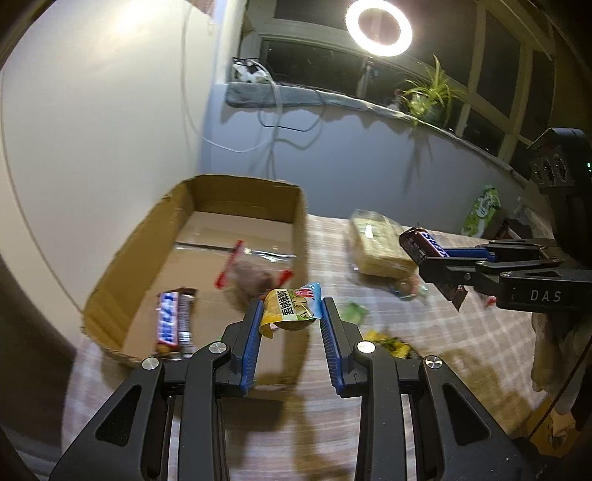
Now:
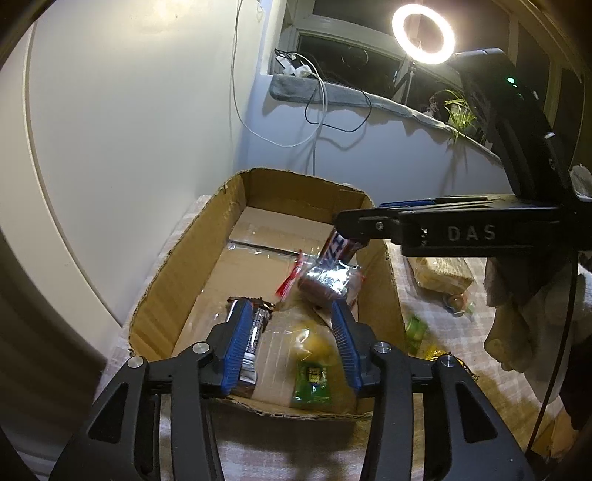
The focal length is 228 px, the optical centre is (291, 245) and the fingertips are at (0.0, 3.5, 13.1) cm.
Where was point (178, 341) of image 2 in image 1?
[130, 329]
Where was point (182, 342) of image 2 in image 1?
[134, 330]
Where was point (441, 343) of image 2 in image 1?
[384, 328]
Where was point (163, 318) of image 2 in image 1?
[114, 308]
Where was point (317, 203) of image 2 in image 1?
[256, 202]
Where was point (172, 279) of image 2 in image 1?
[120, 276]
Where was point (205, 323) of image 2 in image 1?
[151, 313]
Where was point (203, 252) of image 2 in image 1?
[150, 253]
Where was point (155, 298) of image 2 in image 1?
[105, 291]
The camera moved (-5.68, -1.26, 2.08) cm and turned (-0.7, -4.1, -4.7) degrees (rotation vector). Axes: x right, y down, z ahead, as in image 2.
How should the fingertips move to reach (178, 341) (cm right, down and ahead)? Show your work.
Match in image 1: (130, 329)
Lens distortion: too large to triangulate
Depth by eye ≈ 16.0 cm
Right of the camera ≈ -9.4 cm
Down from the camera ≈ 7.9 cm
Offset = (right, down, depth) − fingertips = (-9.4, 7.9, 16.0) − (0.0, 3.5, 13.1) = (-9.4, 4.4, 2.9) cm
Would closing now pinch that exact spot? no
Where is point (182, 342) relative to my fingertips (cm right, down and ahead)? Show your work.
Match in image 1: (134, 330)
Lens distortion: too large to triangulate
Depth by eye ≈ 16.0 cm
Right of the camera ≈ -9.0 cm
Down from the camera ≈ 7.9 cm
Offset = (right, down, depth) − fingertips = (-9.0, 7.9, 16.0) − (0.0, 3.5, 13.1) = (-9.0, 4.4, 2.9) cm
Would closing now pinch that exact spot? no
